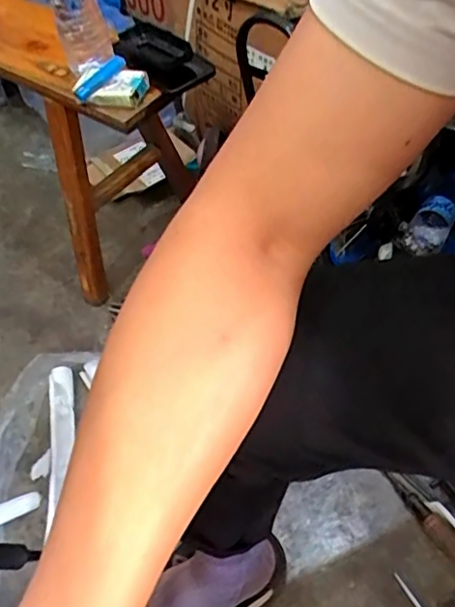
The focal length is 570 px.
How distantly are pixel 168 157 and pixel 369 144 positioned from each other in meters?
0.931

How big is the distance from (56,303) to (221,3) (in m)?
0.620

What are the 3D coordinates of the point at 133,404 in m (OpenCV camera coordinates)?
(-0.044, 0.048, 0.272)

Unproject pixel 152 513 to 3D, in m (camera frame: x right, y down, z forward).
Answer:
(-0.035, 0.097, 0.263)

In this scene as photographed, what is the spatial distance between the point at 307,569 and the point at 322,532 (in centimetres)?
5.3

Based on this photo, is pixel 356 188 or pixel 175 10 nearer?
pixel 356 188

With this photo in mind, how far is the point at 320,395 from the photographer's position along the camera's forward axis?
0.352 meters

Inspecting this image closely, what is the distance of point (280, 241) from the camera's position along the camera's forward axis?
30.0 cm

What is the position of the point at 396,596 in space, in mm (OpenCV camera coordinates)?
(217, 376, 722)

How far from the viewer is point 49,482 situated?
33.87 inches

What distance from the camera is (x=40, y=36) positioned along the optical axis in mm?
877

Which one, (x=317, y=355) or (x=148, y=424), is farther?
(x=317, y=355)

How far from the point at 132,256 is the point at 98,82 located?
0.445 meters

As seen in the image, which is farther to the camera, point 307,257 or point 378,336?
point 378,336

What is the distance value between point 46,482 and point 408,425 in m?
0.659

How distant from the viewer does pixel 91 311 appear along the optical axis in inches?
42.03

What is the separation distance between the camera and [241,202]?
0.958 feet

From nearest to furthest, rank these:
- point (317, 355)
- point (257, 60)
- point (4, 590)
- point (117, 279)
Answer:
point (317, 355) → point (4, 590) → point (257, 60) → point (117, 279)

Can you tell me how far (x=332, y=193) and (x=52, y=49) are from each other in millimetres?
730

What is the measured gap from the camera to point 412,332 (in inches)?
14.39

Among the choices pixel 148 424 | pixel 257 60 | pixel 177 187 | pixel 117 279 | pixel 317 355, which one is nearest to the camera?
pixel 148 424

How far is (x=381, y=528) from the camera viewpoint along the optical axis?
0.778 metres

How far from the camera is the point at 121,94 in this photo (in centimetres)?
73.2
